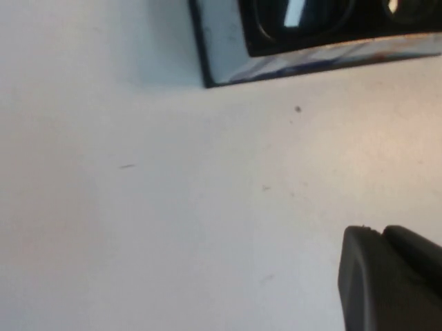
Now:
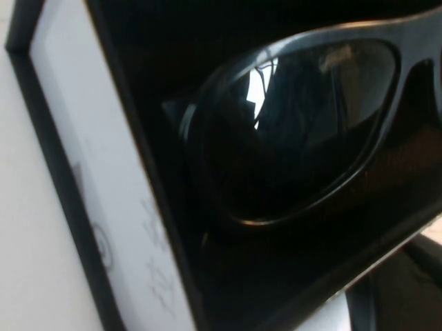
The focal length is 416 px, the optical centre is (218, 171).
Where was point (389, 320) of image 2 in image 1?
on the gripper
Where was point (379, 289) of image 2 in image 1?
on the gripper
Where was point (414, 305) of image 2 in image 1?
on the gripper
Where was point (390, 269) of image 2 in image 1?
on the gripper
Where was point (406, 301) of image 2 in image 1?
on the gripper
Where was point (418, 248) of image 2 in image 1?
on the gripper
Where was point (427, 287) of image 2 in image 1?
on the gripper
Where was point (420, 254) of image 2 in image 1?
on the gripper
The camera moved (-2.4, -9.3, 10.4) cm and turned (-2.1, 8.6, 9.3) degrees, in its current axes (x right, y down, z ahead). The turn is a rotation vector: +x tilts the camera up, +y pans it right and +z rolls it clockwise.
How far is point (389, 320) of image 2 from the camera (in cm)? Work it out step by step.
Match in image 1: it moves with the camera, so can't triangulate
Depth ≈ 6.5 cm
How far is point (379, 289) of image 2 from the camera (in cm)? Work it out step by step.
Match in image 1: it moves with the camera, so can't triangulate
Depth ≈ 7.6 cm
